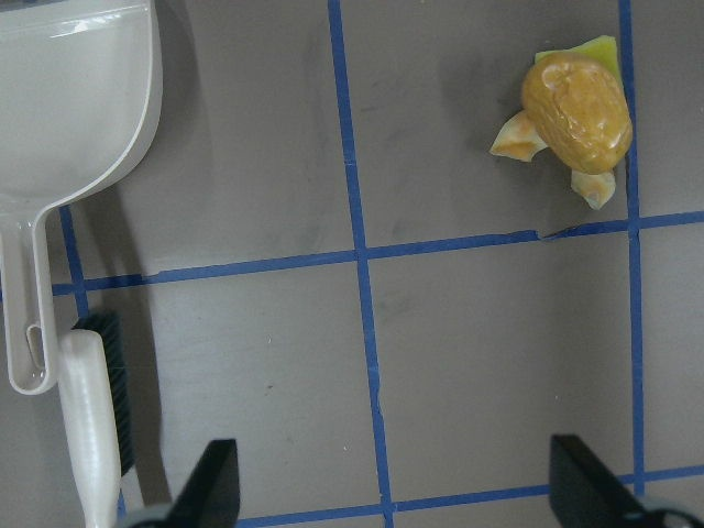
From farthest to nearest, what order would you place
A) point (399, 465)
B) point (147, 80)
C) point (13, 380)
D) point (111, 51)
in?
point (399, 465)
point (111, 51)
point (147, 80)
point (13, 380)

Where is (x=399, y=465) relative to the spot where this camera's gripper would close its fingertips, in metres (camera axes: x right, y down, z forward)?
(0.029, 0.122, 0.298)

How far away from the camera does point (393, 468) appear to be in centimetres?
45.8

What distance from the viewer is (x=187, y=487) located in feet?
0.390

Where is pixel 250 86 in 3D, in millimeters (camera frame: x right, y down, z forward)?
(-84, -147, 418)

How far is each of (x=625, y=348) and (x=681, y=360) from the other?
53 mm

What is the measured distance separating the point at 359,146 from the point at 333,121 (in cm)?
2.9

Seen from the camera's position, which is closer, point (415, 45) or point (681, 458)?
point (415, 45)

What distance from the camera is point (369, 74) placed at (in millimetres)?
419

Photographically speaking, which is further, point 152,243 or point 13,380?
point 152,243

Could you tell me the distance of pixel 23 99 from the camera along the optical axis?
41.2 centimetres

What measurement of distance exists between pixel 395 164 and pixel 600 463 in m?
0.330

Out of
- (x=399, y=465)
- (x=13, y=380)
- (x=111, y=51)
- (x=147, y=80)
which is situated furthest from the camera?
(x=399, y=465)

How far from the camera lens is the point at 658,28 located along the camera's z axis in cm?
41.8

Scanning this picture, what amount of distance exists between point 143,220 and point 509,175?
1.020 feet

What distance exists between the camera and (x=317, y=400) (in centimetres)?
45.0

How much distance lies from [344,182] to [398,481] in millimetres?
270

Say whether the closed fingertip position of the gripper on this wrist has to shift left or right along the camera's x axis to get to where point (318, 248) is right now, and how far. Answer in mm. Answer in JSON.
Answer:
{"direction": "left", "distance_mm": 42}

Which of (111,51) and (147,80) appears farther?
(111,51)

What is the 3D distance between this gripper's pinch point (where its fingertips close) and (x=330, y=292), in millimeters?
283

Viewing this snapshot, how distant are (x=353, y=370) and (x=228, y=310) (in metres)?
0.120

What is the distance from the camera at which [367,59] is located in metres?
0.418

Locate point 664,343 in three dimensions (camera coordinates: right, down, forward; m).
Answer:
(0.276, 0.069, 0.452)

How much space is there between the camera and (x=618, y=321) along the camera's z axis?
448mm

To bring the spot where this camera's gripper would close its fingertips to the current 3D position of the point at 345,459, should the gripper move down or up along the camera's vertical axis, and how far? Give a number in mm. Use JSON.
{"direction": "down", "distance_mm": 115}

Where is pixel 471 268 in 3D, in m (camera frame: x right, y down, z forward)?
(0.102, 0.003, 0.440)

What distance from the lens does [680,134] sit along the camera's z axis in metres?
0.430
